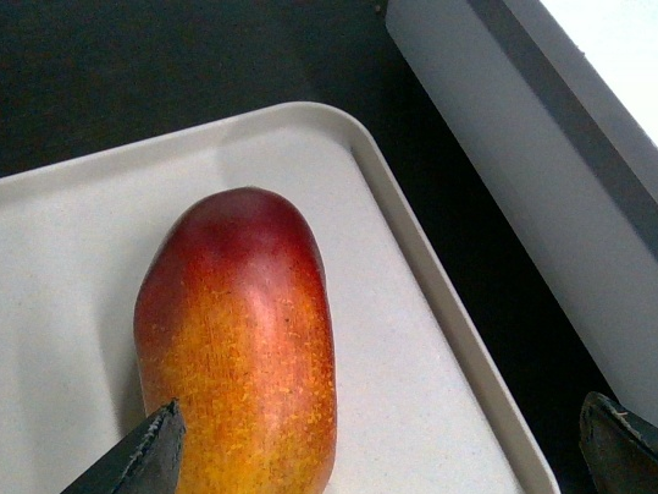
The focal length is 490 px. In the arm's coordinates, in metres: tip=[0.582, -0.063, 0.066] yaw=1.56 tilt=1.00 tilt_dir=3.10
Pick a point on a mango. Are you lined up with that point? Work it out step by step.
Mango: pixel (233, 330)
Where the gripper would land if lowered vertically: (356, 472)
Error right in the image ≈ -0.035 m
Error up in the image ≈ 0.029 m
Image right, in the arm's axes = (cos(yaw), sin(yaw)) = (cos(1.56), sin(1.56)) = (0.011, 1.000)
Image up, in the arm's axes = (-sin(yaw), cos(yaw)) = (-1.000, 0.011)
Move = error right · image right + error up · image up = -0.035 · (0.011, 1.000) + 0.029 · (-1.000, 0.011) = (-0.029, -0.035) m
New position = tip + move = (0.582, -0.063) + (-0.029, -0.035) = (0.553, -0.098) m
Length of the move = √((-0.029)² + (-0.035)²) = 0.045 m
Lined up (within 0.02 m)? 0.045 ≥ 0.02, so no
